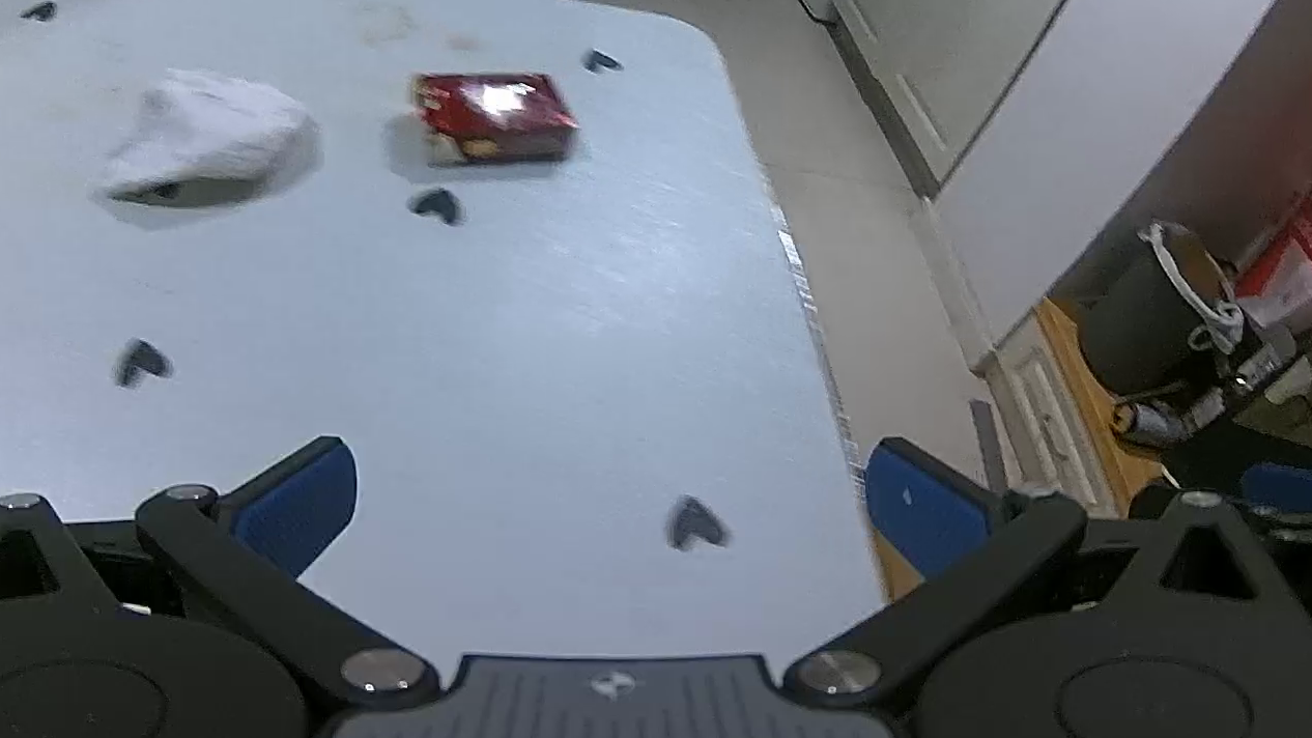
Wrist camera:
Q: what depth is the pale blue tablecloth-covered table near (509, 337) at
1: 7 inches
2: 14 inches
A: 2: 14 inches
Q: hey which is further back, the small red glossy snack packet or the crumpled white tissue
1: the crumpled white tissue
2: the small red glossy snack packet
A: 2: the small red glossy snack packet
